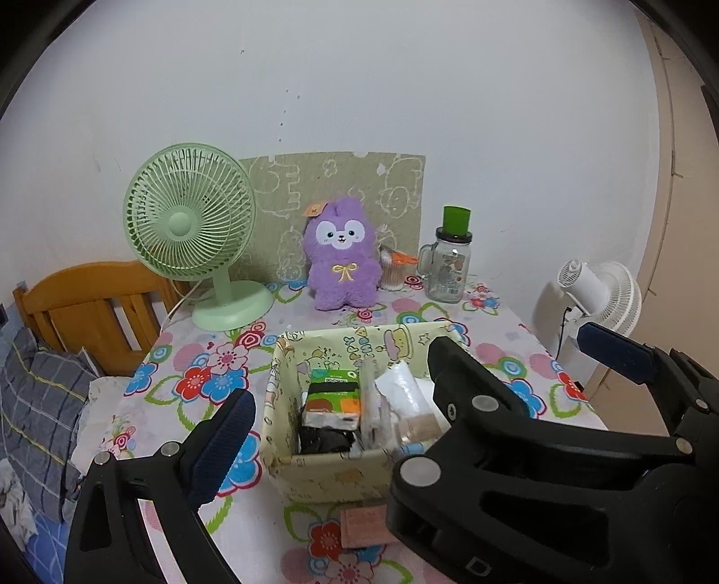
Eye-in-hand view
Prompt: If the image were mirrored left to right before planning, on which side, left or right, would the green fan appear?
Response: right

Prompt: Suppose the green fan stays put and the green-and-orange tissue pack gets nudged toward it. Seen from the camera, does the green-and-orange tissue pack slide right or left?
Response: left

Prompt: Sorting by position in the frame with the lowest in the image listed first, which of the green fan or the green-and-orange tissue pack comes first?
Response: the green-and-orange tissue pack

Prompt: Would it be a mistake to say the green-and-orange tissue pack is farther from the camera than the purple plush?
Response: yes

